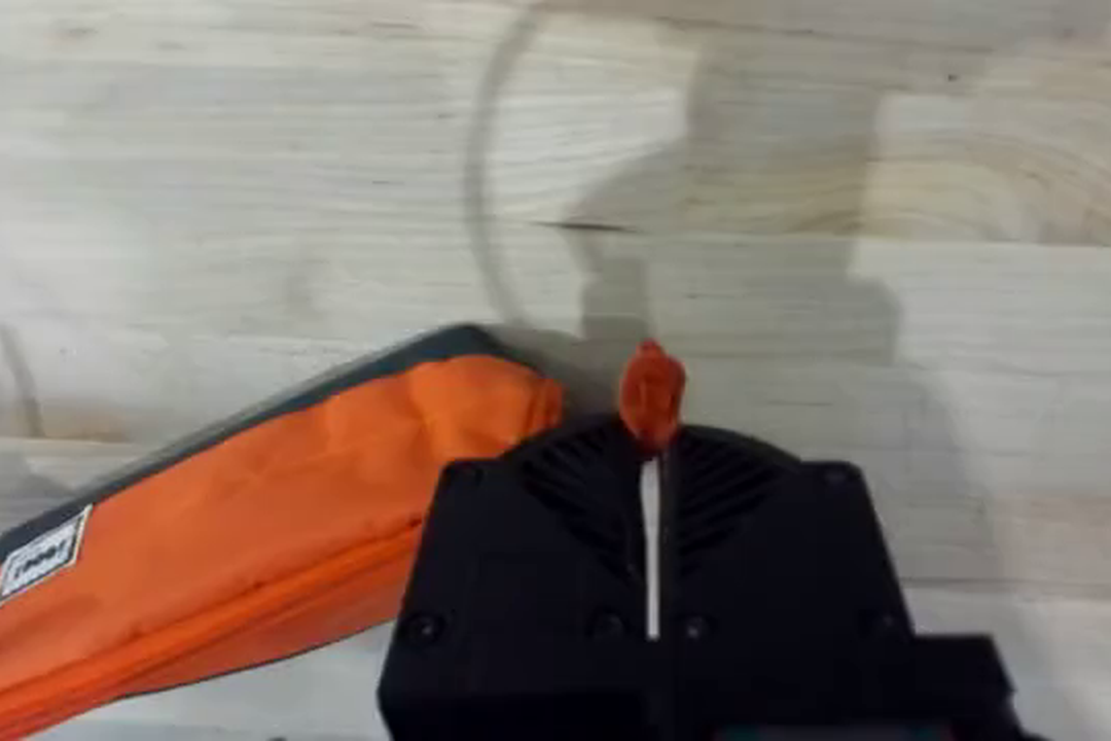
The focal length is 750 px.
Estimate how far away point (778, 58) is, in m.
0.240
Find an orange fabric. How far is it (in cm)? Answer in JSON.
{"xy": [262, 536], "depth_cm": 23.2}
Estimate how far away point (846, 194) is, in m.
0.252
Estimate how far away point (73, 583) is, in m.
0.247
